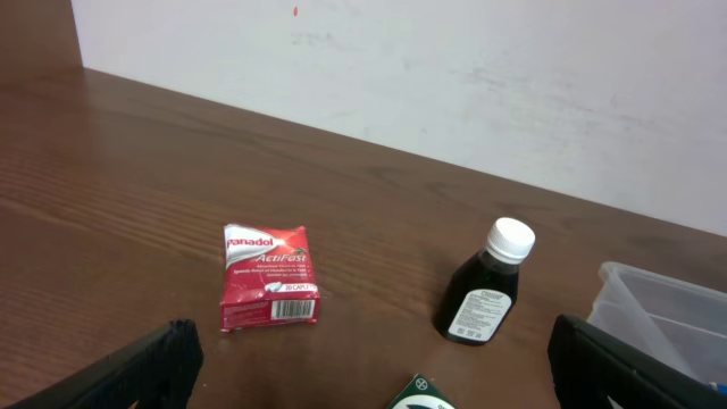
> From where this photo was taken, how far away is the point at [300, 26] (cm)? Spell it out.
Fifty-four centimetres
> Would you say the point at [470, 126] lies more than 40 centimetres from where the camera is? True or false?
True
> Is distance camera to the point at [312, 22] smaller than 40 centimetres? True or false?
False
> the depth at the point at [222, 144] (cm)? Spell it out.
Fifty centimetres
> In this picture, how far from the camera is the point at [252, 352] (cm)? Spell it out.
Twenty-six centimetres
